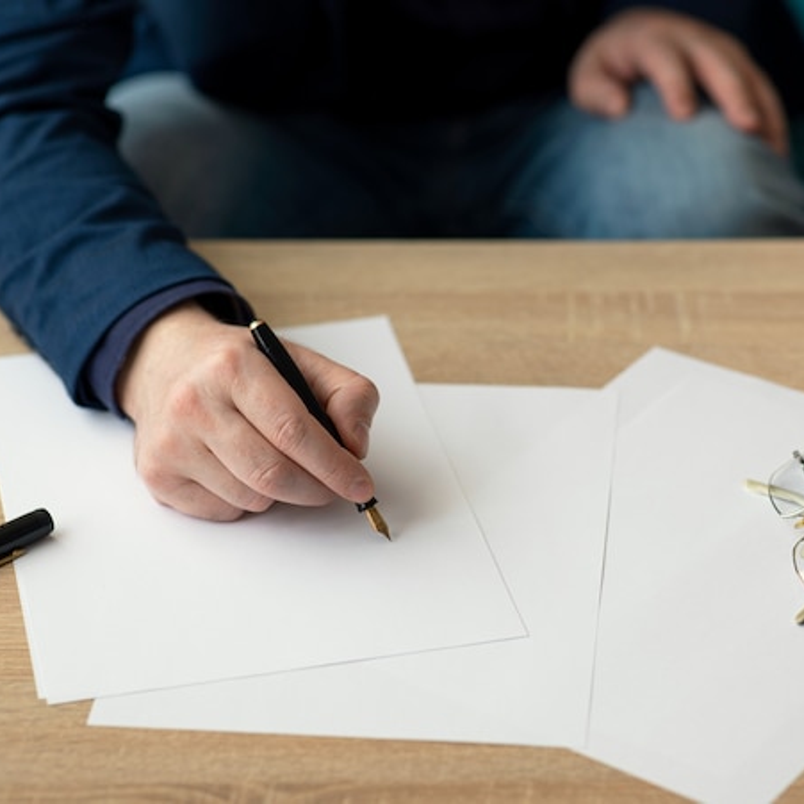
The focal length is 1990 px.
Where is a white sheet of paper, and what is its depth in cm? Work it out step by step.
Pixel: (243, 569)
Opposite edges: (8, 510), (494, 564)
Size in the image = √((494 - 8)² + (564 - 510)²) = 489 px
Real size ≈ 23.0 cm
Depth = focal length · real size / size in the image = 1990 · 23.0 / 489 = 93.6 cm
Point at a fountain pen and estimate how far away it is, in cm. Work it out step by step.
Pixel: (309, 403)
Opposite edges: (257, 321), (389, 537)
Size in the image = √((389 - 257)² + (537 - 321)²) = 253 px
Real size ≈ 12.3 cm
Depth = focal length · real size / size in the image = 1990 · 12.3 / 253 = 96.7 cm
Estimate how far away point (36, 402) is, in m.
1.062
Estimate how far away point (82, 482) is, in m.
0.996
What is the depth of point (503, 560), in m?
0.939
